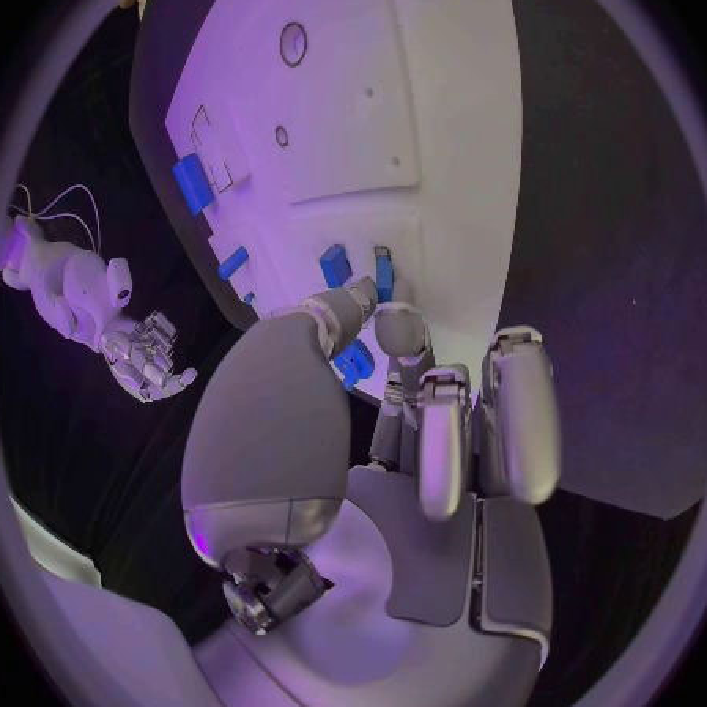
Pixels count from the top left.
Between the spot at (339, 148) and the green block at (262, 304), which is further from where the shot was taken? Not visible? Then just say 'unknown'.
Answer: unknown
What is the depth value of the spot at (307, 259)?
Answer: The distance from the camera to the spot at (307, 259) comes out to 182 mm.
